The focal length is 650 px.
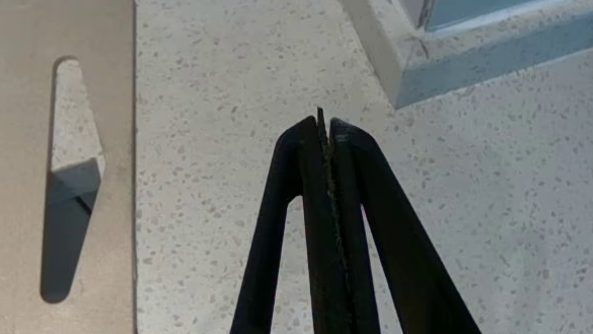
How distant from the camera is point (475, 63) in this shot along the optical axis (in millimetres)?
370

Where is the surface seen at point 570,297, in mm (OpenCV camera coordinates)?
(136, 65, 334)

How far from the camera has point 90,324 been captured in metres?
0.324

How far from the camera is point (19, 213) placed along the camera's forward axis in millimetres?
347

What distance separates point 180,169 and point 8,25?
0.147 meters

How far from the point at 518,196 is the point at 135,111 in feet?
0.714

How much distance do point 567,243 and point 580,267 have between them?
0.045 feet

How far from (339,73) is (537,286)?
0.521ft

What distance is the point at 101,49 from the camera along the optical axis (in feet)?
1.288

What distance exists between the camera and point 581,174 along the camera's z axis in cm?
36.3

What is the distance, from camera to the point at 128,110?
14.78 inches

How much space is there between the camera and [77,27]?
39.8cm

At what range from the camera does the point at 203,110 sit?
37.8 cm

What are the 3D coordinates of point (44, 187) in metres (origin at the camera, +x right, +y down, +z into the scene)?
(-0.138, 0.011, 0.354)

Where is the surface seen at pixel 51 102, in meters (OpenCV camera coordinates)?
(-0.142, -0.038, 0.376)

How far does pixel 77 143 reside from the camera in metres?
0.368

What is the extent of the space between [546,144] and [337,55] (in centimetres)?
12.9

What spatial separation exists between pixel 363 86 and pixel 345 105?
0.054 ft
